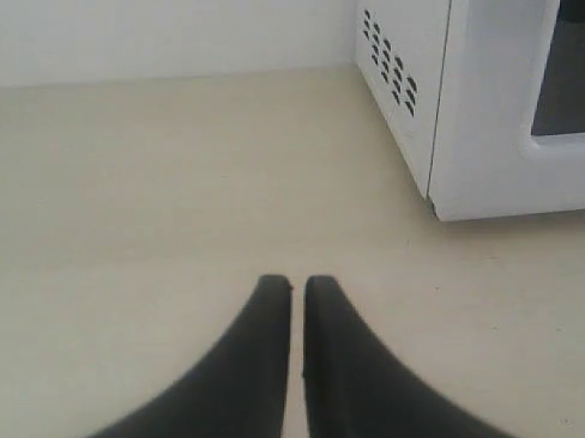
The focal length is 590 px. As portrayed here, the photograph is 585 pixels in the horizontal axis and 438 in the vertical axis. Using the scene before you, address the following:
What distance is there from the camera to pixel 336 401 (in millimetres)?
72

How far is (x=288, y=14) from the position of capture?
0.62 meters

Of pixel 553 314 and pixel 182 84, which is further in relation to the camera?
pixel 182 84

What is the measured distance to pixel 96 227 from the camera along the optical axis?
445mm

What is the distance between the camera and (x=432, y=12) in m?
0.37

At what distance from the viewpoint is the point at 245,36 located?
2.066 feet

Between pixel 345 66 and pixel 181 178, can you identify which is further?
pixel 345 66

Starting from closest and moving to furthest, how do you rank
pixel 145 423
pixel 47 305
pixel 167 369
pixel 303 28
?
pixel 145 423
pixel 167 369
pixel 47 305
pixel 303 28

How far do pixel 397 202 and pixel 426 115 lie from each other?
80 millimetres

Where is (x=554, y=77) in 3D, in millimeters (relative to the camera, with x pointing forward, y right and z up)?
(343, 155, 84)

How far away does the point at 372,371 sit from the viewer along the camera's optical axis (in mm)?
81

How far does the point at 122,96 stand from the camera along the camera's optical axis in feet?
2.04

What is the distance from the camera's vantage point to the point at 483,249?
407 mm

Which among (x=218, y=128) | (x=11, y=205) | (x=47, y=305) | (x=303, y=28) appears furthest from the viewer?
(x=303, y=28)

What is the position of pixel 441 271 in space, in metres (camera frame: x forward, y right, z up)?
(0.392, 0.099, -0.034)

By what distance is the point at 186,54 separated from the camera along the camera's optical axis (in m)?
0.64

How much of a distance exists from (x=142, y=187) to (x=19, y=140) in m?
0.16

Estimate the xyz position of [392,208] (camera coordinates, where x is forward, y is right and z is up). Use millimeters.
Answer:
(449, 76, 8)

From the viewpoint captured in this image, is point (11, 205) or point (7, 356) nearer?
point (7, 356)

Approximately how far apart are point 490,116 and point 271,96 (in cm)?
29.9

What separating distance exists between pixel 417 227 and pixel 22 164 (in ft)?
1.12

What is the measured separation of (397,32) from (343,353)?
412mm

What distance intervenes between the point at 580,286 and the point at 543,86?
129mm
